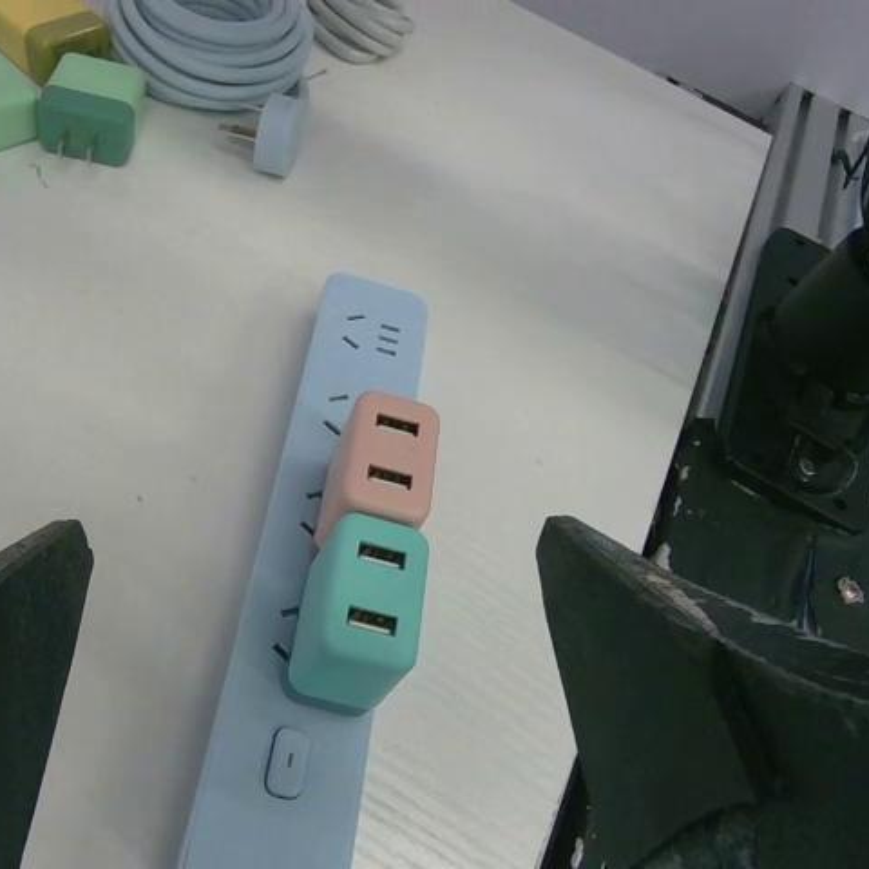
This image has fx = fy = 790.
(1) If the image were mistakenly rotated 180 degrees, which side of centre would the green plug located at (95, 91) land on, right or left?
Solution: Right.
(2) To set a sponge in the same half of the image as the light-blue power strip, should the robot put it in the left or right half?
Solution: Left.
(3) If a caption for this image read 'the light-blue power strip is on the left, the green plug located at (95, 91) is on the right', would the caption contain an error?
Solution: Yes.
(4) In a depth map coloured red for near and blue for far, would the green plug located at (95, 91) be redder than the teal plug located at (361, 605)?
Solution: No.
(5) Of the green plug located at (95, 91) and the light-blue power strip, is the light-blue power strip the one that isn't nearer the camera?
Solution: No.
